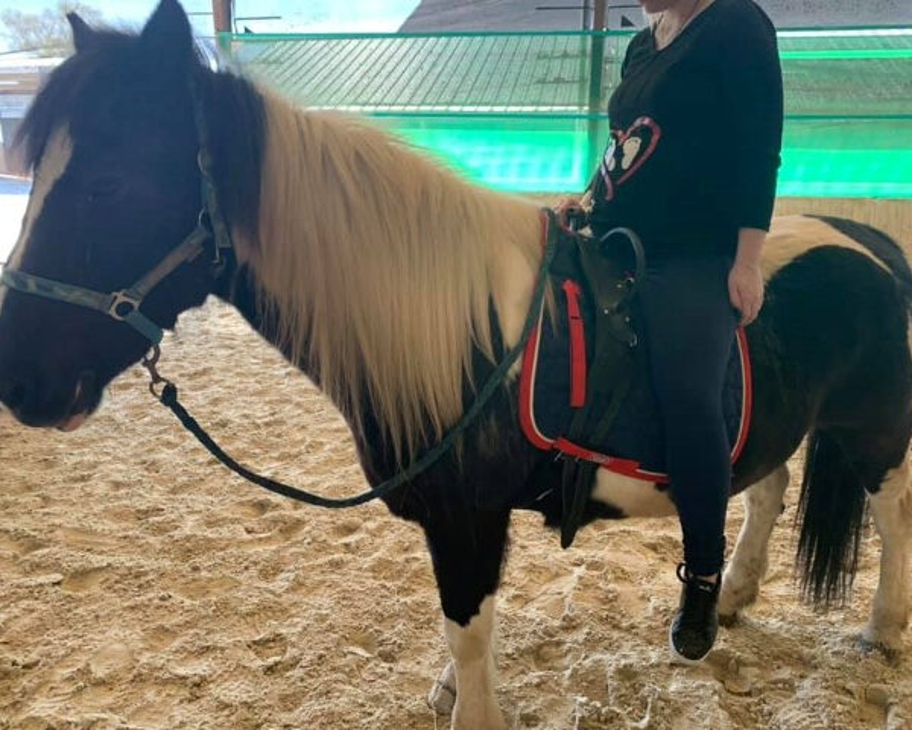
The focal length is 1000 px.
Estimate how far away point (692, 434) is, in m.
1.947
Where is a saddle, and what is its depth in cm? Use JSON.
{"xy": [599, 373], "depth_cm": 195.3}
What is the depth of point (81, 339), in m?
1.761
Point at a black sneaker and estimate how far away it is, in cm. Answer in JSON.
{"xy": [695, 619], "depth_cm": 213.2}
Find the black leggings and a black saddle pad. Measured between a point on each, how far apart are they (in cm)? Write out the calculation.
Black leggings: pixel (692, 394), depth ≈ 193.1 cm
Black saddle pad: pixel (639, 408), depth ≈ 199.2 cm
Offset across the image ≈ 9.6 cm
Depth offset = 199.2 - 193.1 = 6.1 cm
Straight-line distance = √(offset across the image² + depth offset²) = √(9.6² + 6.1²) = 11.4 cm
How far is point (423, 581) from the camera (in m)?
2.888
